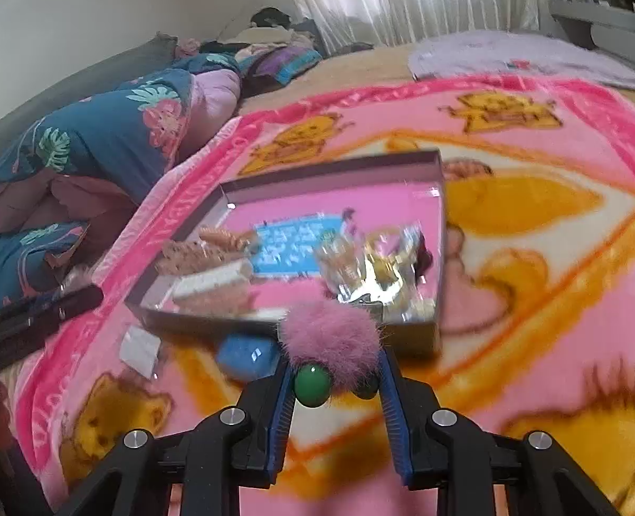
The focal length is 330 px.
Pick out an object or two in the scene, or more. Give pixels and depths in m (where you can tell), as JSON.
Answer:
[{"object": "blue card", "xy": [296, 243], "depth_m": 0.327}, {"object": "tray", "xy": [438, 225]}, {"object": "white packet", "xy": [140, 349], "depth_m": 0.270}, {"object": "pink cartoon blanket", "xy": [605, 298], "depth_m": 0.163}, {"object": "blue box", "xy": [246, 356], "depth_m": 0.213}]

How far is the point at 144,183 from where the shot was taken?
0.58m

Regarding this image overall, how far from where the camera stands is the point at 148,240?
49.9 centimetres

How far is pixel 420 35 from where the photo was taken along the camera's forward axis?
6.743 feet

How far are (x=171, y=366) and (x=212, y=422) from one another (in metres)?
0.22

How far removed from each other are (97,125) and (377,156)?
1.783ft

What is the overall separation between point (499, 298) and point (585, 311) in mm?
67

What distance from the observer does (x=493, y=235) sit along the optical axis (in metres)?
0.25

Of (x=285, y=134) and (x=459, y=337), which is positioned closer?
(x=459, y=337)

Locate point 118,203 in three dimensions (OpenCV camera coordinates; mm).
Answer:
(-444, -125, 618)

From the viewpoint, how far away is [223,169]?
0.60 metres

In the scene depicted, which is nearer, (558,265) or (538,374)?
(538,374)

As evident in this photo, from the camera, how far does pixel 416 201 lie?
1.049 feet

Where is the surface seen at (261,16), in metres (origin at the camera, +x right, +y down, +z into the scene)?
(-0.500, -2.027, 2.131)

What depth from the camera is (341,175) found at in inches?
14.89

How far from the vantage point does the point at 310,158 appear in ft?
1.61

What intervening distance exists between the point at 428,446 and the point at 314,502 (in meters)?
0.12

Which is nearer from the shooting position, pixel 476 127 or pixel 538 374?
pixel 538 374
